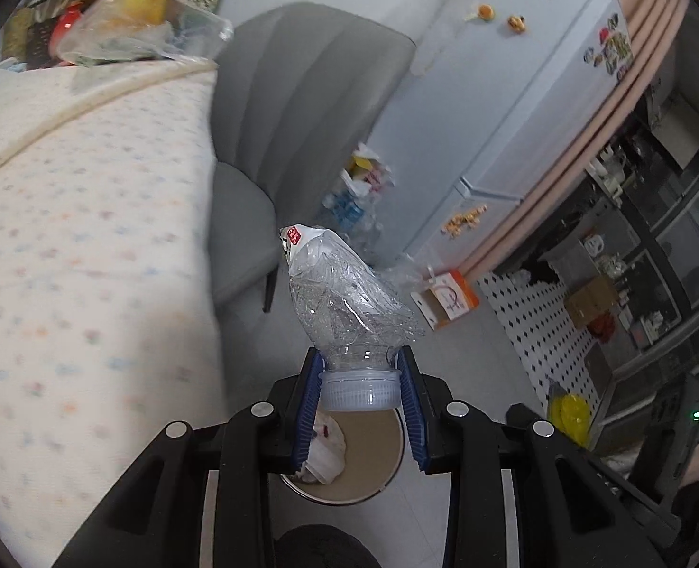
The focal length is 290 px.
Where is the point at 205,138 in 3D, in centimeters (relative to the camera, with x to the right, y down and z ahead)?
(-14.5, -14.4, 23.8)

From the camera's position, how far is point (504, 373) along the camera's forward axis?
1248 millimetres

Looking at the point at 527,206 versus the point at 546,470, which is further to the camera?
the point at 527,206

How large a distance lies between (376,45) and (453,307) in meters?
1.03

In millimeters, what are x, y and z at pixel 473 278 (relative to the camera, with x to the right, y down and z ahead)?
(613, -25, 1354)

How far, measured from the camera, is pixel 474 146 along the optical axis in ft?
2.47

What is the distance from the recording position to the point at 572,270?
2.15 m

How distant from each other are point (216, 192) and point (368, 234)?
62.5 centimetres

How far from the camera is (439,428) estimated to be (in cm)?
7.4

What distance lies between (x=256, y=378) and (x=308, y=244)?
81.5 centimetres

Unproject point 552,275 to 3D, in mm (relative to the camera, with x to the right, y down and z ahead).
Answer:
(1748, -67, 2081)

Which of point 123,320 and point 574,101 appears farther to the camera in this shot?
point 574,101

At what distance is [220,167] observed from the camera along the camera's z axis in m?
0.64

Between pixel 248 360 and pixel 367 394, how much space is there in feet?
2.75

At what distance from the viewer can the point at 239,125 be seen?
60.1 cm

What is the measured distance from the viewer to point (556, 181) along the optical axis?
90.1cm

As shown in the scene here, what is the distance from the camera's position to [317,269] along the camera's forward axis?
0.395 ft

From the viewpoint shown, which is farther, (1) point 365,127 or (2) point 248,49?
(2) point 248,49

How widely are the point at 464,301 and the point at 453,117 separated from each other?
78.8cm

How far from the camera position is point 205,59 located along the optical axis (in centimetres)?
29.5

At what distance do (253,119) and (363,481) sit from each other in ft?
2.66

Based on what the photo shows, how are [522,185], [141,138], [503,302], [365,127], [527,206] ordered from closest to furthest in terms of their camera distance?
[141,138] → [365,127] → [522,185] → [527,206] → [503,302]

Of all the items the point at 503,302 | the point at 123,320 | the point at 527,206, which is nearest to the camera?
the point at 123,320
